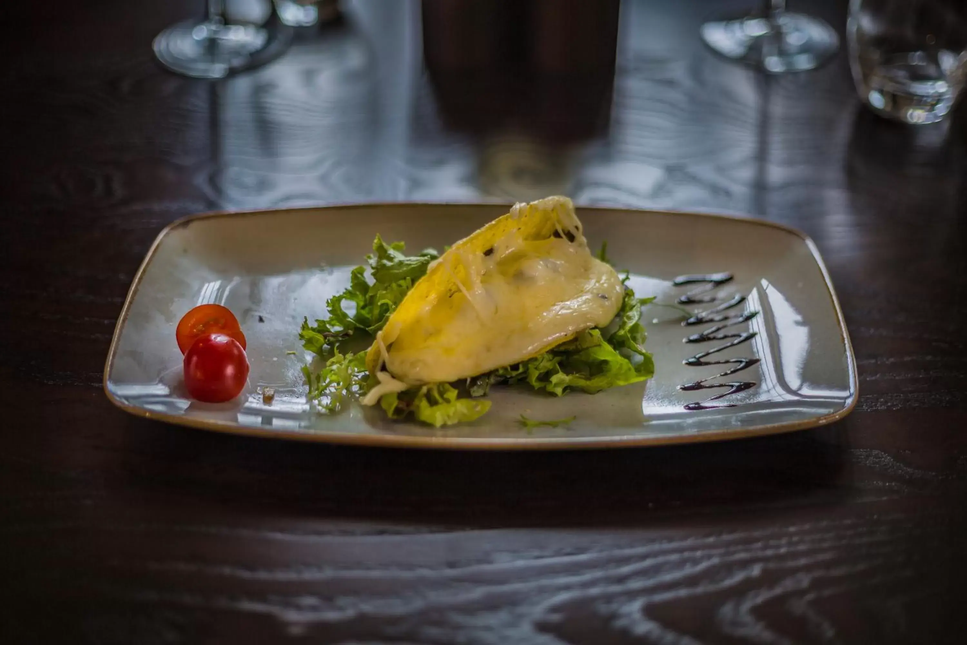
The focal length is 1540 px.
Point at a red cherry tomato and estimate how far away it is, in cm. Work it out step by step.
Location: (215, 368)
Endpoints: (209, 402), (221, 333)
Apparent size = sqrt((221 - 209)^2 + (402 - 333)^2) = 70 px
Real size ≈ 2.7 cm
Depth = focal length * real size / apparent size = 1540 * 2.7 / 70 = 59.4 cm
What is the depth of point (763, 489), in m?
0.60
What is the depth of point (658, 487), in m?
0.60
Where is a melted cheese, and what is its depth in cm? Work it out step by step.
Location: (498, 298)
Endpoints: (368, 367), (589, 252)
Apparent size = sqrt((589 - 368)^2 + (367 - 252)^2) = 249 px
Real size ≈ 10.3 cm
Depth = focal length * real size / apparent size = 1540 * 10.3 / 249 = 63.7 cm
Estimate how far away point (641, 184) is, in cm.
85.4
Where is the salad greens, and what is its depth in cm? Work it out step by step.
Location: (444, 397)
Endpoints: (299, 336), (653, 365)
Apparent size = sqrt((653 - 299)^2 + (365 - 336)^2) = 355 px
Real size ≈ 14.7 cm
Depth = focal length * real size / apparent size = 1540 * 14.7 / 355 = 63.8 cm
